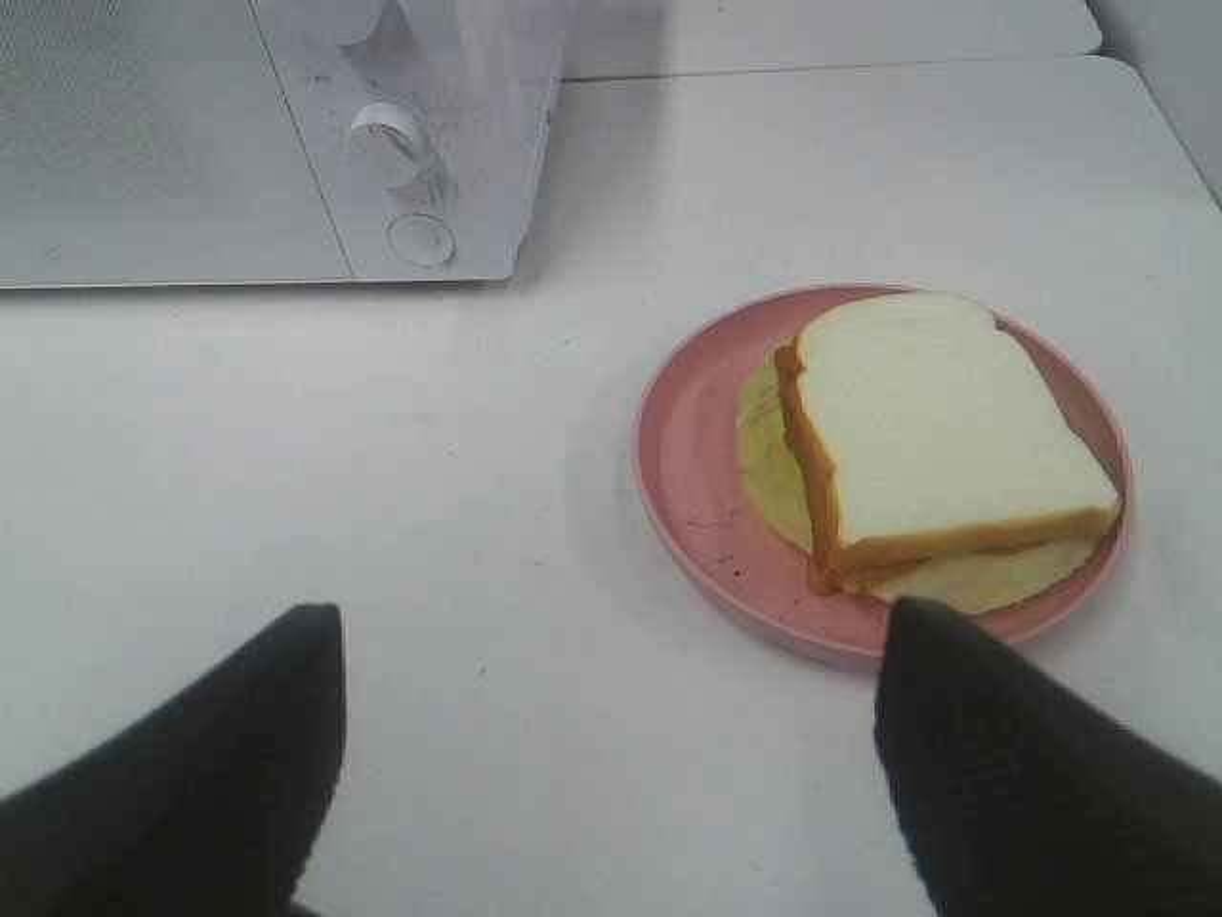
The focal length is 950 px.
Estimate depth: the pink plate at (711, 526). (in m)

Roughly 0.429 m from the viewpoint.

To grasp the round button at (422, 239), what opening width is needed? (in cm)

Just about 3.5 cm.

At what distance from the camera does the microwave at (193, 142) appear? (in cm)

Depth: 48.6 cm.

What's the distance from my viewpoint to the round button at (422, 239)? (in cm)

Estimated at 52.0 cm.

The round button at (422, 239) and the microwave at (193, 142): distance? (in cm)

Just about 12.1 cm.

